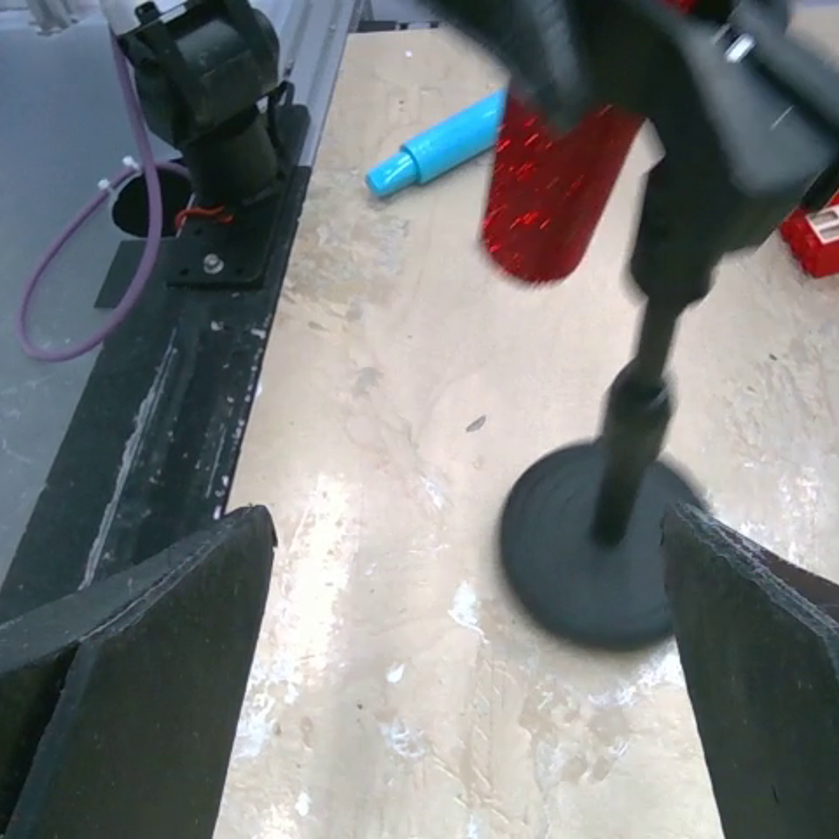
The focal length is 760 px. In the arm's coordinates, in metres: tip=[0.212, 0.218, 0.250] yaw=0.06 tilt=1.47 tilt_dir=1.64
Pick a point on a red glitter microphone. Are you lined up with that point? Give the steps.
Red glitter microphone: at (554, 173)
Going straight down, the gripper lands at: (508, 809)
Error right in the image ≈ 0.027 m
Error up in the image ≈ 0.115 m
Image right, in the arm's axes = (cos(yaw), sin(yaw)) = (cos(0.06), sin(0.06)) = (0.998, 0.060)
Image up, in the arm's axes = (-sin(yaw), cos(yaw)) = (-0.060, 0.998)
Move = error right × image right + error up × image up = 0.027 × (0.998, 0.060) + 0.115 × (-0.060, 0.998) = (0.020, 0.116) m
New position = tip + move = (0.212, 0.218) + (0.020, 0.116) = (0.232, 0.334) m
Length of the move = √(0.020² + 0.116²) = 0.118 m
Lined up (within 0.02 m)? 0.118 ≥ 0.02, so no
